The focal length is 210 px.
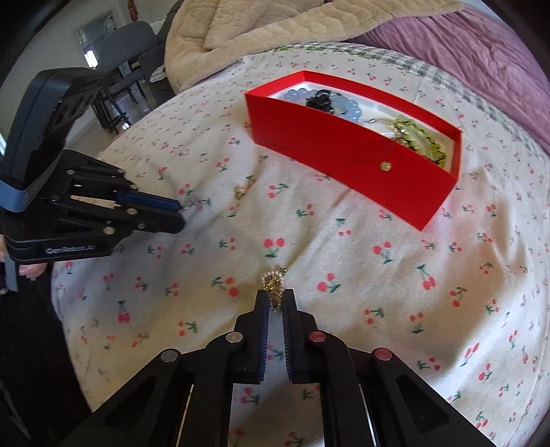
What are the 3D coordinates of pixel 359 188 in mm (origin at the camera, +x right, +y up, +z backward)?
(63, 41, -149)

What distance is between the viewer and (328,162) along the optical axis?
5.98 inches

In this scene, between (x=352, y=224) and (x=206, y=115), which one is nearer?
(x=352, y=224)

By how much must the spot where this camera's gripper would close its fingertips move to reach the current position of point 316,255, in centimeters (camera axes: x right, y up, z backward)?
(2.5, 2.8, -0.4)

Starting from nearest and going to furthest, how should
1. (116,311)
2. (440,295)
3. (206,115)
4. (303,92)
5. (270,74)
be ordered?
(440,295) → (116,311) → (303,92) → (206,115) → (270,74)

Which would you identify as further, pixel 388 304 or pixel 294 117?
pixel 294 117

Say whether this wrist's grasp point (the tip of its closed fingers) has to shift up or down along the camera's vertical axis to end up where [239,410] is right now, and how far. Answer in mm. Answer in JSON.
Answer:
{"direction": "down", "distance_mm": 57}

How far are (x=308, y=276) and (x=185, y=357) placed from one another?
8.5 centimetres

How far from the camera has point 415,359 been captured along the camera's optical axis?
8.2 centimetres

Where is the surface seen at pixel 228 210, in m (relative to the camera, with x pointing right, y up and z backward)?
(-0.037, 0.024, -0.160)

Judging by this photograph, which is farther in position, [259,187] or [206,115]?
[206,115]

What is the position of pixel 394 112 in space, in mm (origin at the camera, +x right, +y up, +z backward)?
(109, 120, -147)

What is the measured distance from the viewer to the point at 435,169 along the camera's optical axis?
0.300ft

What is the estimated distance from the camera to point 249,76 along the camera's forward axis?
1.125 feet

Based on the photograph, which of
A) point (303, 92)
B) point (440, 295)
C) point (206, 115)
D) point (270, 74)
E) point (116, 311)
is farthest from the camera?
point (270, 74)

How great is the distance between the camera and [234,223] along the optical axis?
0.15 m

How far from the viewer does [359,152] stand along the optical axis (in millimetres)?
125

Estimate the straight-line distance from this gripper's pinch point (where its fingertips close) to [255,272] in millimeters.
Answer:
22

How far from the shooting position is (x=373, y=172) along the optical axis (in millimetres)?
128

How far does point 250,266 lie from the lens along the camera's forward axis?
5.35 inches

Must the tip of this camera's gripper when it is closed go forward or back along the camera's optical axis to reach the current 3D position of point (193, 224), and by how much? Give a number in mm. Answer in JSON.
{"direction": "forward", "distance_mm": 30}

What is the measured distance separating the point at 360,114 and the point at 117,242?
8.09 inches

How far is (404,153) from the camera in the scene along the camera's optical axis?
10.0 centimetres

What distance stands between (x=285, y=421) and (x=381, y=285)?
0.320 ft

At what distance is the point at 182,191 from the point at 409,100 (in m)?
0.34

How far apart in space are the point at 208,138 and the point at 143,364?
22.3 cm

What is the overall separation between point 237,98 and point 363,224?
259 millimetres
